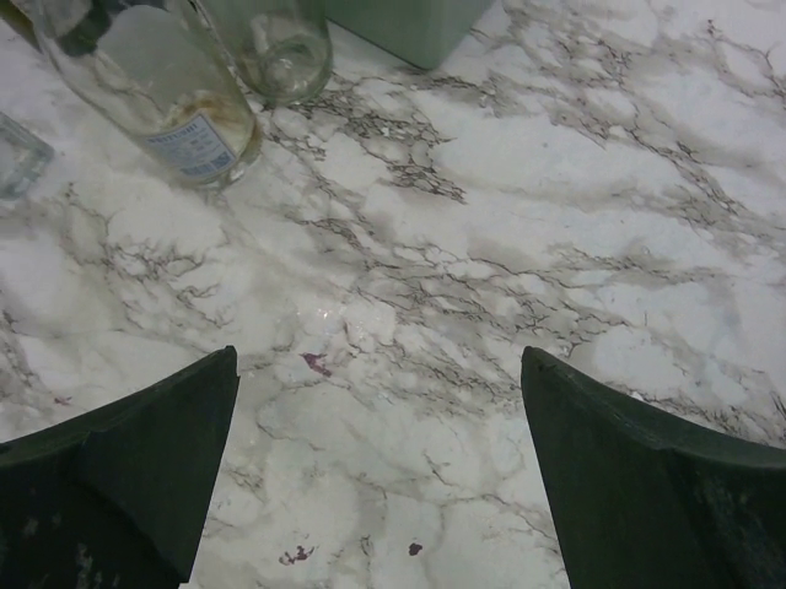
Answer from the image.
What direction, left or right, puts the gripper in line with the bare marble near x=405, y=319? right
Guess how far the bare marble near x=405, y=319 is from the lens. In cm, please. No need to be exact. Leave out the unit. 36
